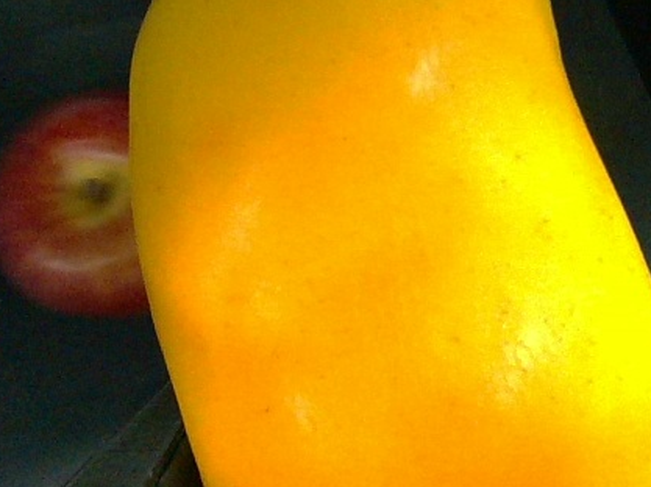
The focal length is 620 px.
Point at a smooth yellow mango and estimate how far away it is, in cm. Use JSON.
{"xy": [400, 228], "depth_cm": 6.3}
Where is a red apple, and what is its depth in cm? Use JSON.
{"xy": [64, 205], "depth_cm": 18.8}
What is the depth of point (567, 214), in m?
0.064
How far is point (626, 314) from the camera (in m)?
0.066
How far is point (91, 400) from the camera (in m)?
0.239
